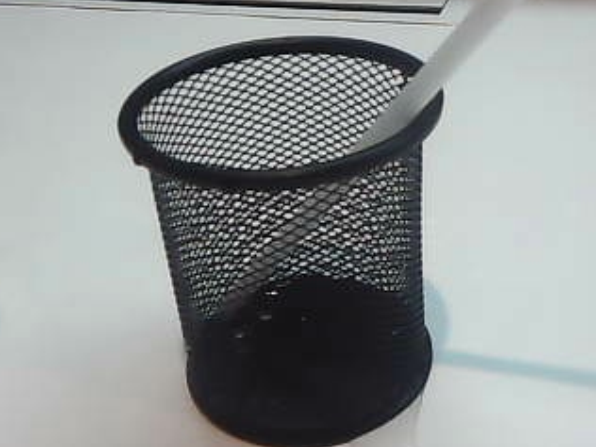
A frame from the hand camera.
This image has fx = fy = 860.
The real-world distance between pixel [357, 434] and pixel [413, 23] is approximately 36.0 cm.
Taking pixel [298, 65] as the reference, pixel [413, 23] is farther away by 28.1 cm.
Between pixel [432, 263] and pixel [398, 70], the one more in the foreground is pixel [398, 70].
